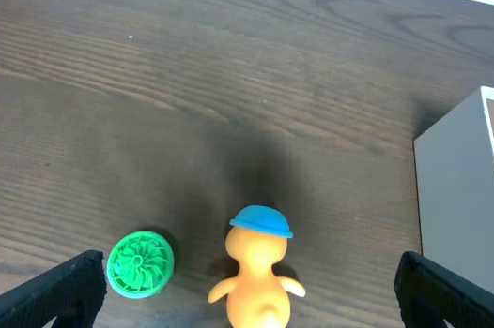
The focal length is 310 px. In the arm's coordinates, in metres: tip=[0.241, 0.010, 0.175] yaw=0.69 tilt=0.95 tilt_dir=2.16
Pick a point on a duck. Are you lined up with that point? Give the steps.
Duck: at (255, 290)
Spot straight below the gripper: (216, 298)
Gap right in the image ≈ 0.029 m
Gap up in the image ≈ 0.006 m
Image right, in the arm's axes = (cos(yaw), sin(yaw)) = (cos(0.69), sin(0.69)) = (0.771, 0.637)
Image up, in the arm's axes = (-sin(yaw), cos(yaw)) = (-0.637, 0.771)
Move = gap right × image right + gap up × image up = 0.029 × (0.771, 0.637) + 0.006 × (-0.637, 0.771) = (0.019, 0.023) m
New position = tip + move = (0.241, 0.010) + (0.019, 0.023) = (0.260, 0.033) m
Length of the move = √(0.019² + 0.023²) = 0.030 m
Lined up (within 0.02 m)? 0.030 ≥ 0.02, so no
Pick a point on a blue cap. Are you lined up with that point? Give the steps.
Blue cap: at (257, 218)
Spot straight below the gripper: (216, 298)
Gap right in the image ≈ 0.030 m
Gap up in the image ≈ 0.060 m
Image right, in the arm's axes = (cos(yaw), sin(yaw)) = (cos(0.69), sin(0.69)) = (0.771, 0.637)
Image up, in the arm's axes = (-sin(yaw), cos(yaw)) = (-0.637, 0.771)
Move = gap right × image right + gap up × image up = 0.030 × (0.771, 0.637) + 0.060 × (-0.637, 0.771) = (-0.015, 0.065) m
New position = tip + move = (0.241, 0.010) + (-0.015, 0.065) = (0.226, 0.075) m
Length of the move = √((-0.015)² + 0.065²) = 0.067 m
Lined up (within 0.02 m)? 0.067 ≥ 0.02, so no
